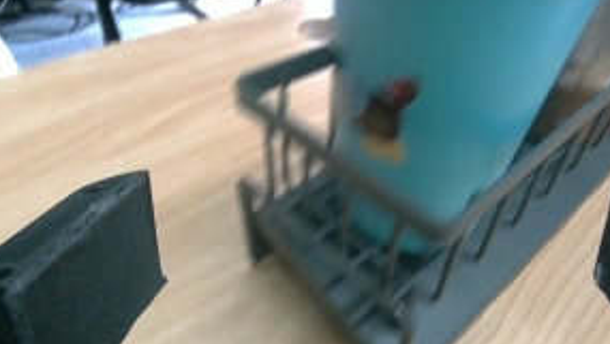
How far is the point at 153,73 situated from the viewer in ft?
1.21

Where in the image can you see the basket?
(394, 231)

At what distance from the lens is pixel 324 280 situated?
186 millimetres

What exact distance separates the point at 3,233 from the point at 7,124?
10.2 centimetres

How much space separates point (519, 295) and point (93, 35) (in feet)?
5.97

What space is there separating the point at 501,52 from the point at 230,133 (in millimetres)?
213

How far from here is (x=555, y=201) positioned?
0.24m

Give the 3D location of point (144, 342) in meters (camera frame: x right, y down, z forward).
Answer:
(-0.068, 0.072, 0.199)

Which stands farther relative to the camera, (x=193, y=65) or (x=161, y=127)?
(x=193, y=65)

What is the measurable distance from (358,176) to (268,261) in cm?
11.8

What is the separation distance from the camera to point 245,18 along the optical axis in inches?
17.55

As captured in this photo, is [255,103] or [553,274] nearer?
[255,103]

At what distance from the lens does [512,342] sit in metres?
0.20

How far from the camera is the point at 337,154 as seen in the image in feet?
0.43

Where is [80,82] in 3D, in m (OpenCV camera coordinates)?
(-0.167, -0.067, 0.358)

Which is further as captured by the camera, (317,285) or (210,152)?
(210,152)

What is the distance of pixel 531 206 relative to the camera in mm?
234

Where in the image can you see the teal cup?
(463, 71)

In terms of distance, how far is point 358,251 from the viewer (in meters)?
0.19
